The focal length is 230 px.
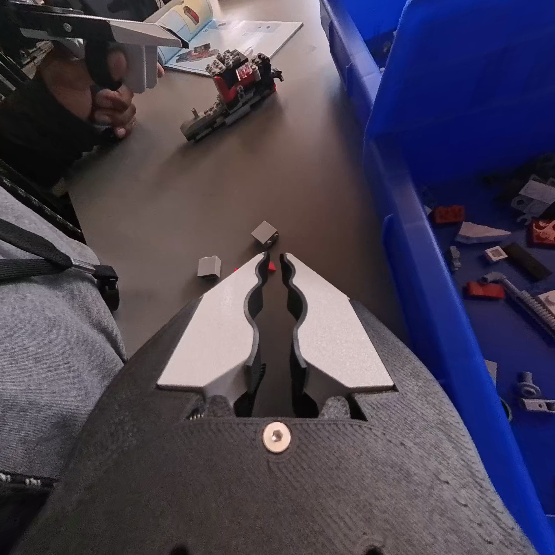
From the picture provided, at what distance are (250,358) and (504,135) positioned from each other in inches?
7.65

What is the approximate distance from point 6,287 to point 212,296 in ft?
0.470

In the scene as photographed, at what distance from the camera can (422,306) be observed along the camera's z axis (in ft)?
0.324

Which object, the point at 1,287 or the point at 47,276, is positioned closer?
the point at 1,287

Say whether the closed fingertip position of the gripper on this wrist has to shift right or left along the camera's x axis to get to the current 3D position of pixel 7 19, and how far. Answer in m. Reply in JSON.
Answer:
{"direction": "left", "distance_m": 0.262}

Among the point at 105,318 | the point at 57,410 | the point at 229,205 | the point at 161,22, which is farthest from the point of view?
the point at 161,22

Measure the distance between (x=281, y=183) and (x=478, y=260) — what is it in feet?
0.525

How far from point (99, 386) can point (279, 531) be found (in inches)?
7.06

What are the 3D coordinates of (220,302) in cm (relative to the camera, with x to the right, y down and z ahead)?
(-2.3, 1.0, 9.3)

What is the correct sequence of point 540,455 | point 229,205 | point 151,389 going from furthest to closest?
point 229,205, point 540,455, point 151,389

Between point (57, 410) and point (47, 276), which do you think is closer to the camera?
point (57, 410)

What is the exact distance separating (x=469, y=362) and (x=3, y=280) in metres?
0.244

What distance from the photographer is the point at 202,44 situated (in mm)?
373

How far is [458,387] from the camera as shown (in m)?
0.083

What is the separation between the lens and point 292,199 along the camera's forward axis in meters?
0.205

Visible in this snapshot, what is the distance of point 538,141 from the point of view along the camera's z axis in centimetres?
14.4

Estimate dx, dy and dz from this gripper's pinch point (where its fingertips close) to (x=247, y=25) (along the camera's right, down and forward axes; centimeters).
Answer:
(-4.6, -37.3, 20.6)

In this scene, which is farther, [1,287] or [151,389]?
[1,287]

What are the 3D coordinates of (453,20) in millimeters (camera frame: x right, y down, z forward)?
(74, -108, 98)

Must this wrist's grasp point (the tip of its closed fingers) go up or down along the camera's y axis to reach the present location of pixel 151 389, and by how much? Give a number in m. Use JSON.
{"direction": "down", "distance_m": 0.045}

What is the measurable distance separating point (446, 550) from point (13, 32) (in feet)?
1.509

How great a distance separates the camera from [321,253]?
17.7 centimetres

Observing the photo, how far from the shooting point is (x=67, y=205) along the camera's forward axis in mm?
319

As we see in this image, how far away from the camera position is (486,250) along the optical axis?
138 mm

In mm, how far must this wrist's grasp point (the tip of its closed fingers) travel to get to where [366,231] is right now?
74

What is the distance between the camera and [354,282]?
0.162m

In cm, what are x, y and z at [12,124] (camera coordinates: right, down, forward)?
(-31.4, -18.1, 27.6)
